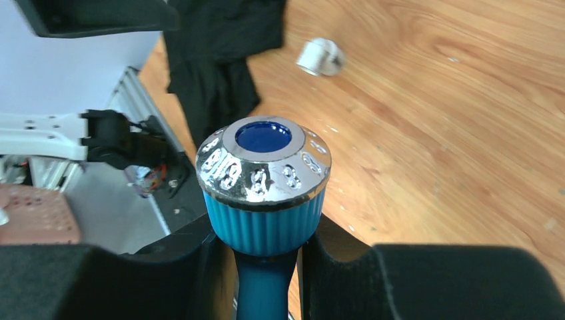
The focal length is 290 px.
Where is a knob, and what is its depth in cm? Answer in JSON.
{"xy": [264, 159], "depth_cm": 7.4}
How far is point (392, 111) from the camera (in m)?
0.336
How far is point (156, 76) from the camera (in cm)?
65.2
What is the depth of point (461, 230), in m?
0.278
